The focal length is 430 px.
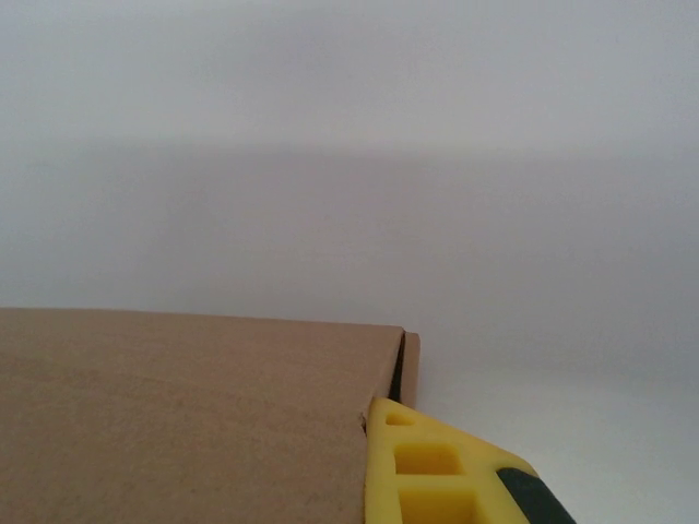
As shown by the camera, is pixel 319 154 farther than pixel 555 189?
Yes

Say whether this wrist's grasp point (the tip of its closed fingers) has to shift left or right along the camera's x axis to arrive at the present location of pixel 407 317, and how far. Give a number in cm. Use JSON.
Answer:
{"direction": "right", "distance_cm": 2.4}

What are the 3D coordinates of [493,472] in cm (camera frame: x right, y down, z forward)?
(2.1, 3.1, 6.3)

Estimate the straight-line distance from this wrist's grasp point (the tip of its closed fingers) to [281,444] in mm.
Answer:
25

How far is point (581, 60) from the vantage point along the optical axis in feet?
0.691

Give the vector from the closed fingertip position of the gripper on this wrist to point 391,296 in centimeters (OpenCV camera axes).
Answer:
(1.7, -2.0, 10.1)

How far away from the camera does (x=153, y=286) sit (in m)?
0.220

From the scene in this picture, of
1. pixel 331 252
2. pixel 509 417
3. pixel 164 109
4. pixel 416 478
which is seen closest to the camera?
pixel 416 478

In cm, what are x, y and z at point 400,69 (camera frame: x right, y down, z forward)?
(2.6, -10.4, 23.0)

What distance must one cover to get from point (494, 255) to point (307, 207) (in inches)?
3.66

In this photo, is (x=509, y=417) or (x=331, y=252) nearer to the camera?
(x=509, y=417)

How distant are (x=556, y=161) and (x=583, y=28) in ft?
0.256

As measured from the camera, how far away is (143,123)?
255mm

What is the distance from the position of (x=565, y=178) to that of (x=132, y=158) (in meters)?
0.234

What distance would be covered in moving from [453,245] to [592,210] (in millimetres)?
63

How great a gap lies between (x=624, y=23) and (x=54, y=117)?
1.098 feet

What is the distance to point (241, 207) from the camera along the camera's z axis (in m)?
0.224

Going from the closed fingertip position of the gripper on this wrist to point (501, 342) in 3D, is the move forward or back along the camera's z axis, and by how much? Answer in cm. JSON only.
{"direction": "forward", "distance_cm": 8.6}

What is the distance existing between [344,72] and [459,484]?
224mm

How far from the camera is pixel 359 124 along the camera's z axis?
225mm

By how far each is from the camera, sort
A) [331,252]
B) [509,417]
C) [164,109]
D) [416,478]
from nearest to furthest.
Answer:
[416,478] < [509,417] < [331,252] < [164,109]

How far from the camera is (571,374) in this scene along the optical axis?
170mm

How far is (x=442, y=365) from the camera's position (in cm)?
18.1

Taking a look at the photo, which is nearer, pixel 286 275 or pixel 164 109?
pixel 286 275

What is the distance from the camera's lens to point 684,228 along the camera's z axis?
178 mm

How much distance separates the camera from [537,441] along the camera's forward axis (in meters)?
0.166

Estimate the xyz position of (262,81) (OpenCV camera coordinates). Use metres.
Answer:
(-0.052, -0.104, 0.246)
